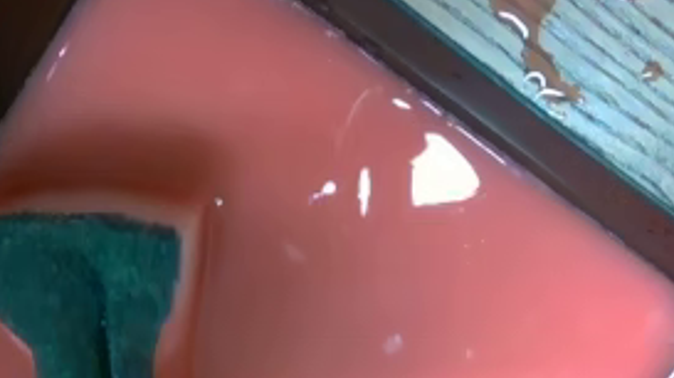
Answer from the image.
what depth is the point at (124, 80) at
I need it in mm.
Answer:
Roughly 181 mm.
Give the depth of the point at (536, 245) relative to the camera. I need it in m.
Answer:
Around 0.196 m.
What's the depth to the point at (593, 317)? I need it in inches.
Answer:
That's 7.9 in.
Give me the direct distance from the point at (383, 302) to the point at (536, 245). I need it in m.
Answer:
About 0.039 m.
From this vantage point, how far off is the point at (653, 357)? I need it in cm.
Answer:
20.4 cm, roughly.
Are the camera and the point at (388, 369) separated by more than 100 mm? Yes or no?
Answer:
Yes
